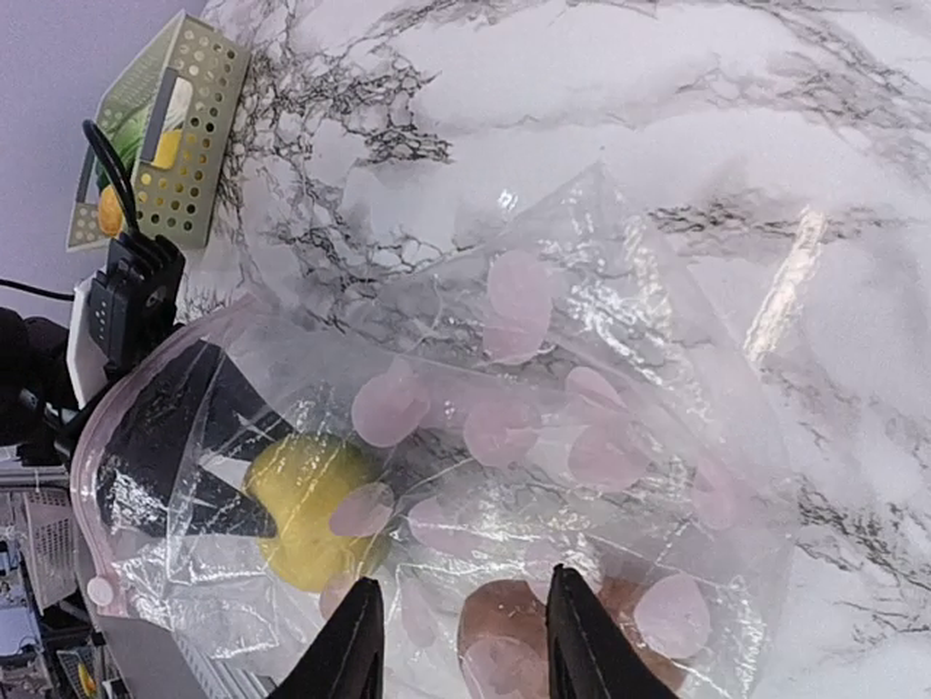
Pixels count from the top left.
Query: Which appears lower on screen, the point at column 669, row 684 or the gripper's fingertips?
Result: The point at column 669, row 684.
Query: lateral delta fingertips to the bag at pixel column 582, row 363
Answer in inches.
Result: Right 1.9 inches.
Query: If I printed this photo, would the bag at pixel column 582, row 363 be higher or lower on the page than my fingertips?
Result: Higher.
